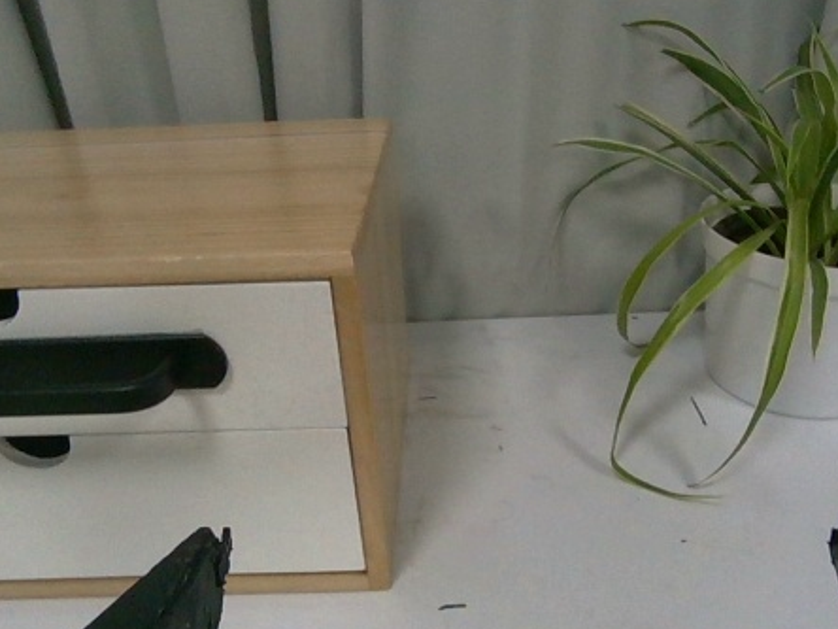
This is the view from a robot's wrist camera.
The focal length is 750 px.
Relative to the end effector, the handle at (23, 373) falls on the left.
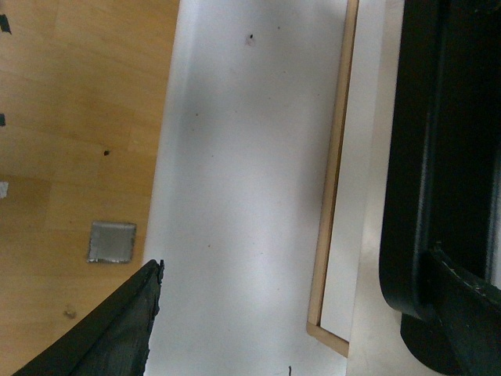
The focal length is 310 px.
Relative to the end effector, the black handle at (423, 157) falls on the right.
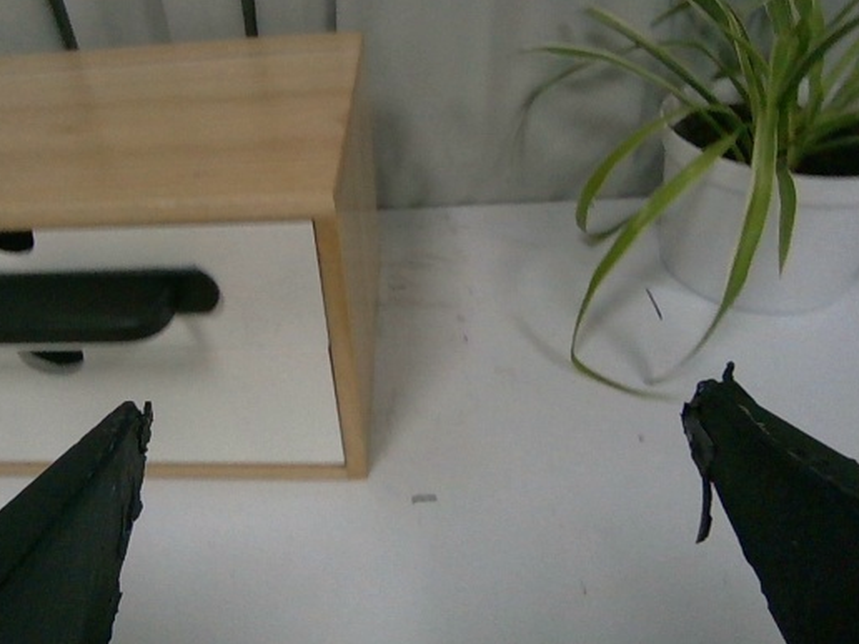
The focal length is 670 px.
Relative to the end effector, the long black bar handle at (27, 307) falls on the left.
